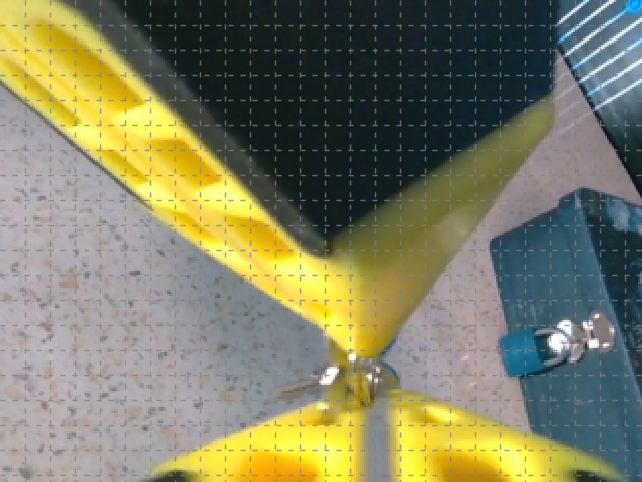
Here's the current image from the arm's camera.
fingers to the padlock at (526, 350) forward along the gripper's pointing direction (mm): 174
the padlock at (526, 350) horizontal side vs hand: right
